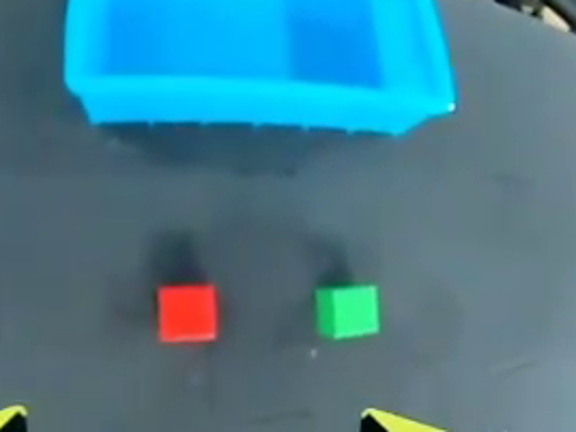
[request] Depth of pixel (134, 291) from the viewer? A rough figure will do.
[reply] 26 centimeters
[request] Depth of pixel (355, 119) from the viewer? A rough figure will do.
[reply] 29 centimeters
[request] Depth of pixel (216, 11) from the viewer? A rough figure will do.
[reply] 30 centimeters
